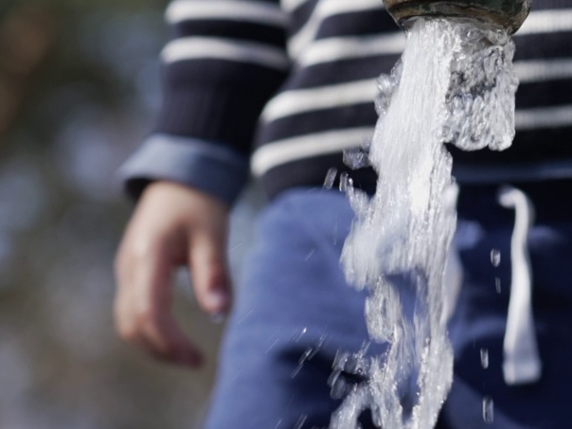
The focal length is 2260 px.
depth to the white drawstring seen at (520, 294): 112 centimetres
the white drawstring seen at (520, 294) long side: 10 centimetres
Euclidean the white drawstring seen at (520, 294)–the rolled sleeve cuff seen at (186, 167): 27 centimetres
